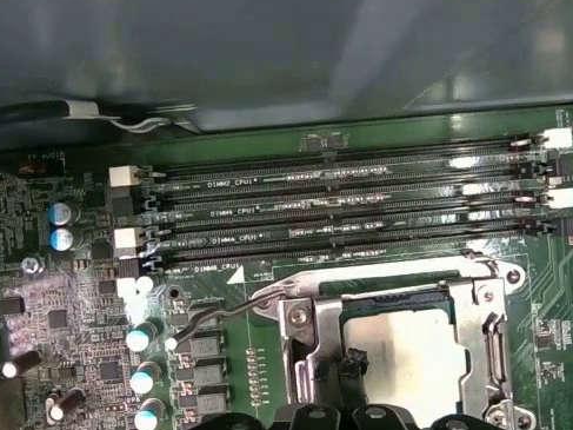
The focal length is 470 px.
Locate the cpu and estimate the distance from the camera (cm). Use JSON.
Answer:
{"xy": [419, 349], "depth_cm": 16.8}

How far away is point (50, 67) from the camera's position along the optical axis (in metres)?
0.096

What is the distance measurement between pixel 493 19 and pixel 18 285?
177mm

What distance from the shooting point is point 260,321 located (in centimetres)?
17.6

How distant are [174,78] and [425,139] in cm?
9.9

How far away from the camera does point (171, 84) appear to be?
4.53 inches

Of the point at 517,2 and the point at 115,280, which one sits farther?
the point at 115,280

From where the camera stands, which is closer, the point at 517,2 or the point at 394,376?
the point at 517,2

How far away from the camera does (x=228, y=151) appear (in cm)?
17.2

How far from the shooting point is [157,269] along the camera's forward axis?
161mm

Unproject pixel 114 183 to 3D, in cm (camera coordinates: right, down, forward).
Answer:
(-5.6, -1.1, 15.6)

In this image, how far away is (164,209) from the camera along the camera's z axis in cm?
17.0

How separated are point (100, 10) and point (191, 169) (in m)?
0.103

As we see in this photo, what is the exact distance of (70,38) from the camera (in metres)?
0.081

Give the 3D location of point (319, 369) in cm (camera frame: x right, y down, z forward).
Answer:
(1.2, 5.4, 16.5)

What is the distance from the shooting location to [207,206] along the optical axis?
172mm

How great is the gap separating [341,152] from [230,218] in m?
0.048
